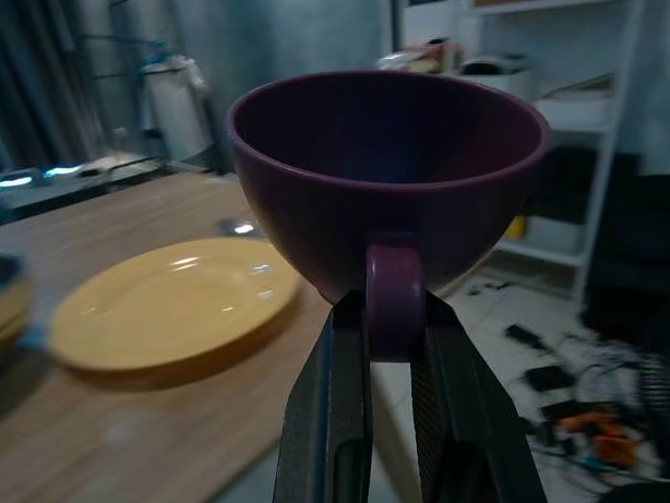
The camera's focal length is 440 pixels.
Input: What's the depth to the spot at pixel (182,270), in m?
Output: It's about 0.470 metres away.
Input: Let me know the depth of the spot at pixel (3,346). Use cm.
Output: The depth is 33.1 centimetres.
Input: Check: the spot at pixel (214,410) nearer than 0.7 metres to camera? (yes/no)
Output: Yes
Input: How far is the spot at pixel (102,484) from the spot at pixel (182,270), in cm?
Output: It's about 24.2 centimetres.
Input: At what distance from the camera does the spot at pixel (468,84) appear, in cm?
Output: The camera is 15.4 centimetres from the spot at pixel (468,84).
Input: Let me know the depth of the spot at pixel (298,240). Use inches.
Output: Approximately 4.3 inches.
